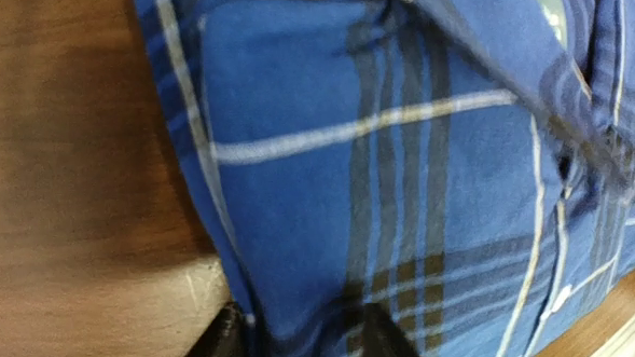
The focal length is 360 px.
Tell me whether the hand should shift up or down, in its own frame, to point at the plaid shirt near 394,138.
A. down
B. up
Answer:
B
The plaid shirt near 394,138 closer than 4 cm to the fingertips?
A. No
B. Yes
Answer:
A
